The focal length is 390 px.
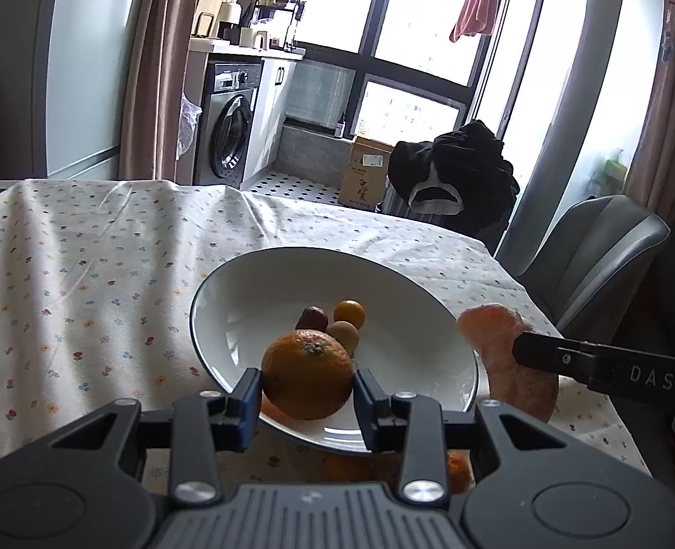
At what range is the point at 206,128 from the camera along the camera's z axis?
1528 millimetres

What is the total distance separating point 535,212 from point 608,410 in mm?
1062

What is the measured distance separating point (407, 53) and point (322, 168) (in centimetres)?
105.7

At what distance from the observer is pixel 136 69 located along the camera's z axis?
0.920 meters

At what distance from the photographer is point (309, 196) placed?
2535 millimetres

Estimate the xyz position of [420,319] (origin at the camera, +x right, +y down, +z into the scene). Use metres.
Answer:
(0.069, 0.037, 0.319)

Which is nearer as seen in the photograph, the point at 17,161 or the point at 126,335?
the point at 126,335

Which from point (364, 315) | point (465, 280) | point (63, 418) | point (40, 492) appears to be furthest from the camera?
point (465, 280)

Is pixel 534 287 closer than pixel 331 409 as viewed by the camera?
No

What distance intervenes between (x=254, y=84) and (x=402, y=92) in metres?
1.204

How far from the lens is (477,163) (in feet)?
3.804

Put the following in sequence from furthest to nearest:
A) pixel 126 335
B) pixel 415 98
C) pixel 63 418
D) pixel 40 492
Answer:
pixel 415 98 > pixel 126 335 > pixel 63 418 > pixel 40 492

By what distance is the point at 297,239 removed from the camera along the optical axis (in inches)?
17.34

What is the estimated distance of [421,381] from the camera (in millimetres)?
277

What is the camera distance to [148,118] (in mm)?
1028

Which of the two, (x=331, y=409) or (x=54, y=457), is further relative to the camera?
(x=331, y=409)

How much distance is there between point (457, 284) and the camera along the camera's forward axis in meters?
0.446

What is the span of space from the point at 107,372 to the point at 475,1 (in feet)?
7.418

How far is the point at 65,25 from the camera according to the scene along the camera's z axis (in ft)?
1.952

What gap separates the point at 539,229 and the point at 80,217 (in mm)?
1320

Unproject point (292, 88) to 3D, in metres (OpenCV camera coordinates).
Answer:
(-0.311, -1.381, 2.651)

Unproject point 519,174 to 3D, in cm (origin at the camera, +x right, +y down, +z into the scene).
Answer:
(81.6, -44.4, 156.4)

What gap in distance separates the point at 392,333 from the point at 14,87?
99.8 cm
